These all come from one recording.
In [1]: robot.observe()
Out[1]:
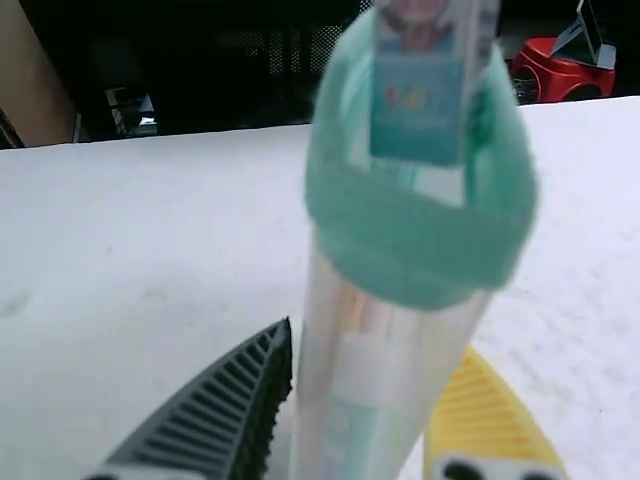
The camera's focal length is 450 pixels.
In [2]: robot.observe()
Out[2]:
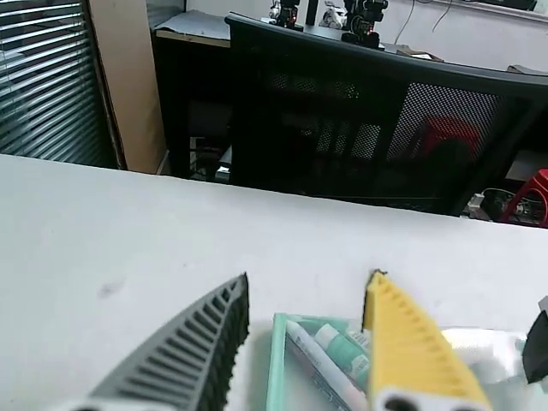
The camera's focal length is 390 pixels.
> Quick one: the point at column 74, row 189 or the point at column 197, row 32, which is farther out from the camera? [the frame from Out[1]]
The point at column 197, row 32.
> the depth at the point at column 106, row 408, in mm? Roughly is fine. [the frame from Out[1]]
Around 252 mm.
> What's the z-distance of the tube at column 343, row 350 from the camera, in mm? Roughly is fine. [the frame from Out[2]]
Around 285 mm.
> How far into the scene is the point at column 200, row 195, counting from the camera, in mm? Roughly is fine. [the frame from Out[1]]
Around 395 mm.
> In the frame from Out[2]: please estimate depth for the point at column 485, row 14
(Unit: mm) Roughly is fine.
Around 1827 mm.
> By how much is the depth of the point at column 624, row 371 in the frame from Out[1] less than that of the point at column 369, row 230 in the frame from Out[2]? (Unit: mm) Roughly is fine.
188 mm.
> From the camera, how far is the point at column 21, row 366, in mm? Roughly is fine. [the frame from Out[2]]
Around 265 mm.
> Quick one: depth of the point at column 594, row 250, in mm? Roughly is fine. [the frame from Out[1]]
Around 360 mm.
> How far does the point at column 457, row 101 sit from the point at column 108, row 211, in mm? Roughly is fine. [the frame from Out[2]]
Around 482 mm.
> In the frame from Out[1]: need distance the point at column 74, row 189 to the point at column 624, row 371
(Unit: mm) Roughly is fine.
Around 436 mm.
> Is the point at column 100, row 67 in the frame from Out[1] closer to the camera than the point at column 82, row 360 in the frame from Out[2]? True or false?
False.
